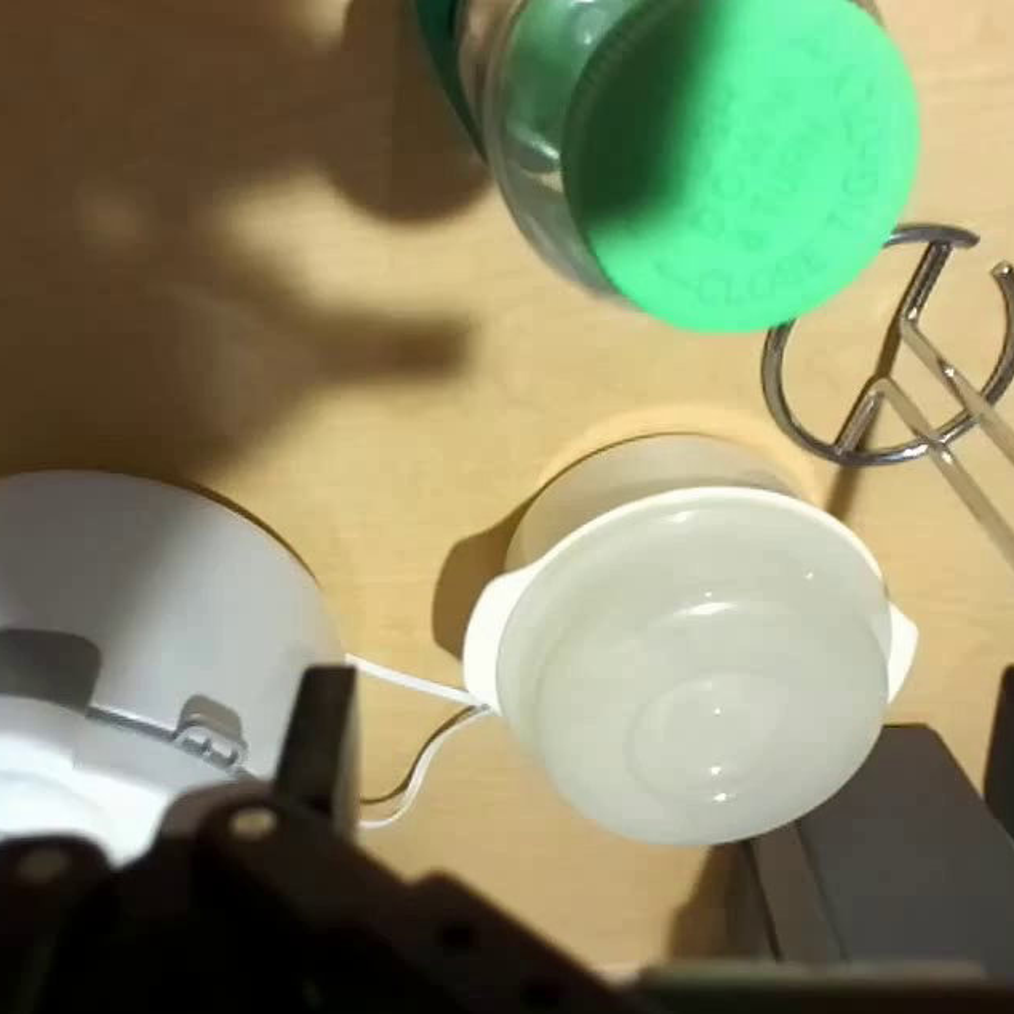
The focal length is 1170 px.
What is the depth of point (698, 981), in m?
0.10
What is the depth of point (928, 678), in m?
0.75
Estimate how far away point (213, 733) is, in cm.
47.8
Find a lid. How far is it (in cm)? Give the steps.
Position in the image: (694, 690)
Edges: (499, 667), (885, 667)
Apparent size = 885 − 499 = 386 px
Actual size ≈ 18.9 cm
Depth = focal length × actual size / apparent size = 1170 × 18.9 / 386 = 57.3 cm
